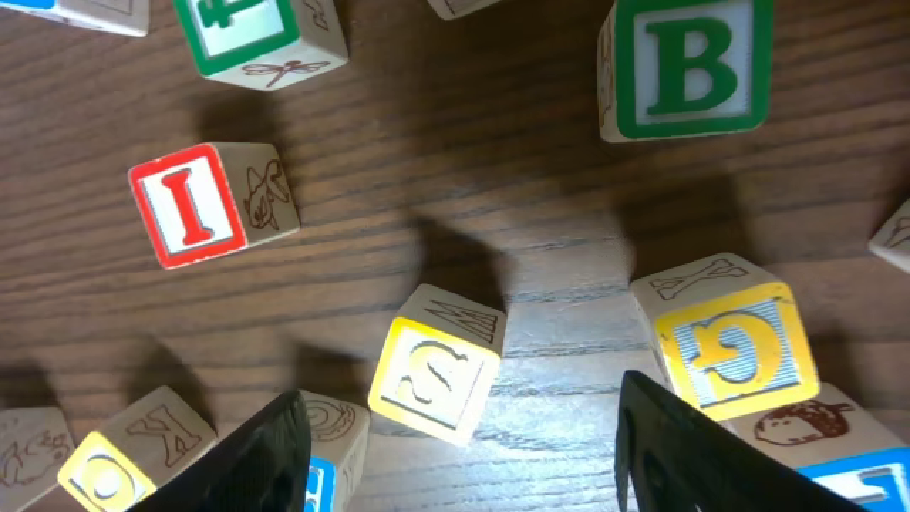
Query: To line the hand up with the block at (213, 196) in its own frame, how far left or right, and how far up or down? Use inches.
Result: The sideways and vertical offset from the gripper's axis to the block at (213, 196) is 2.5 inches left and 1.3 inches up.
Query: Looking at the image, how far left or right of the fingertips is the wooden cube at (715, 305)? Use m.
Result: Roughly 0.061 meters right for the wooden cube at (715, 305).
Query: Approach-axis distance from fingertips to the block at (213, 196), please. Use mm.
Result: 46 millimeters in the pointing direction.
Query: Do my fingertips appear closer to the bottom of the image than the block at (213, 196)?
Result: Yes.
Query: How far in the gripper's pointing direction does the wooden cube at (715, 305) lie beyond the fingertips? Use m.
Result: I'd say 0.020 meters.
